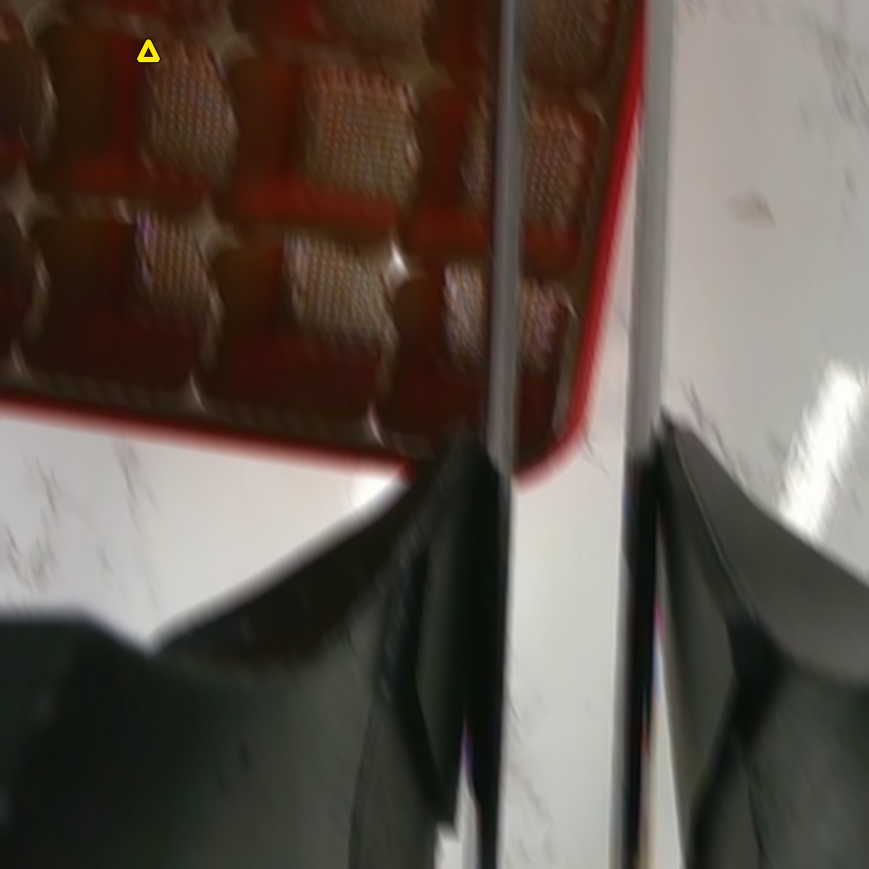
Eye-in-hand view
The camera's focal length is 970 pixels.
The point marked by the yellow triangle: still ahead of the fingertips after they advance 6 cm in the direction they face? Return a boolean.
True
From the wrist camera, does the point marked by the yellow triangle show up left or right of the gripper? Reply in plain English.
The side of the gripper that the point marked by the yellow triangle is on is the left.
